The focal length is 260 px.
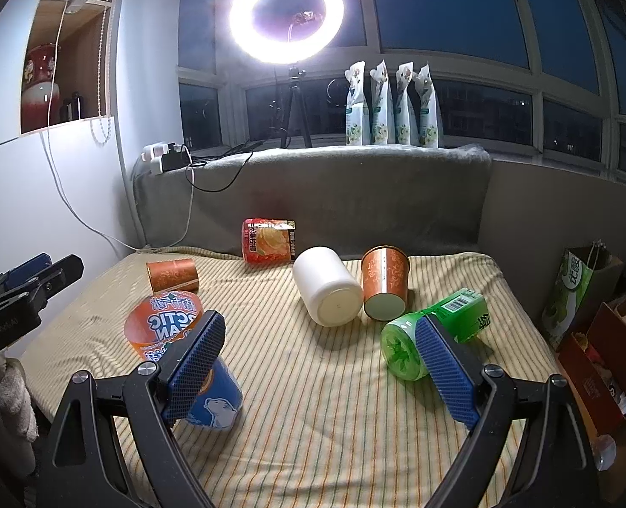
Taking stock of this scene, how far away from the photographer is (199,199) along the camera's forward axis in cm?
54.2

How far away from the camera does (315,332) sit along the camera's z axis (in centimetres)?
32.0

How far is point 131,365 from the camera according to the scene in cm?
26.3

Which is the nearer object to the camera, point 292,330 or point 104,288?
point 292,330

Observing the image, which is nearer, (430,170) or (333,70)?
(430,170)

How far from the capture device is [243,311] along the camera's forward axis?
369 millimetres

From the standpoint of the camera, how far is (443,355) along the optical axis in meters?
0.083

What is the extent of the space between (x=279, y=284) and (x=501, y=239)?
1.527 feet

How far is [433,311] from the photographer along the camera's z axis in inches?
9.48

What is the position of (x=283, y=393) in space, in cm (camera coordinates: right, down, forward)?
(-3.0, 14.1, 23.8)

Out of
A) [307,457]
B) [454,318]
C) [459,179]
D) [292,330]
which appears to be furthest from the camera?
[459,179]

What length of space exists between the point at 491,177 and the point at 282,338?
0.469 meters

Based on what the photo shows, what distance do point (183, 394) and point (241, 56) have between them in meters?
1.422

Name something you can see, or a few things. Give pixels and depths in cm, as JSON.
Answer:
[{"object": "striped cloth", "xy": [317, 401], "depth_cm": 22.6}, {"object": "green cup", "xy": [402, 349], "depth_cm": 23.1}, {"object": "white cup", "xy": [327, 292], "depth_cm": 29.5}, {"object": "copper cup", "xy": [385, 284], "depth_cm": 30.5}, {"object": "grey padded ledge", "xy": [317, 188], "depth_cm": 49.3}]

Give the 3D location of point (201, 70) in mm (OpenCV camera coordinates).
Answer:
(-520, -836, 906)

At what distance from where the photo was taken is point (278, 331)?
32.9 cm

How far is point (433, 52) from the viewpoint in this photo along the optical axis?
86.4 centimetres

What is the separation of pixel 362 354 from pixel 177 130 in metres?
0.922
